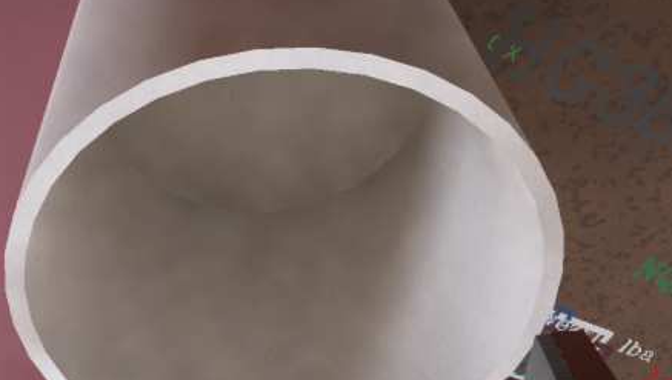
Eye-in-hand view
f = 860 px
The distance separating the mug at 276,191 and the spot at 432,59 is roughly 102 millimeters.
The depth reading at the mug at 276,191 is 216 millimeters.
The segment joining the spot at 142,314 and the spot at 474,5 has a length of 101 millimeters.
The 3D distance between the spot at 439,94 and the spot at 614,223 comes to 141 millimeters.
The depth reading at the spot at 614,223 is 242 millimeters.
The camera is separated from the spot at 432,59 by 120 millimeters.
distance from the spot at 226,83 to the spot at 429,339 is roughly 74 millimeters
